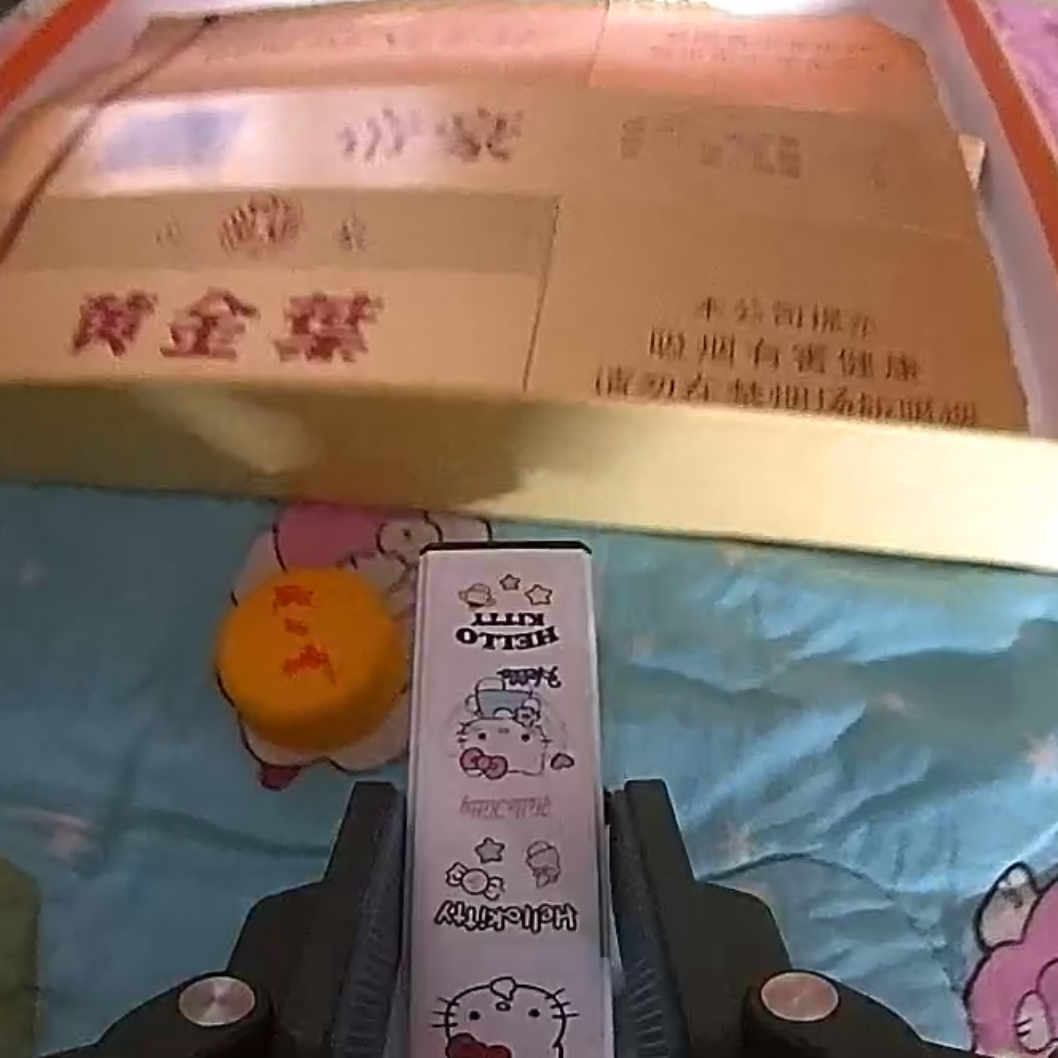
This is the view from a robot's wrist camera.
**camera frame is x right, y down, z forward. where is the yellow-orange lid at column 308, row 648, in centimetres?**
-3.3, 1.4, 15.2

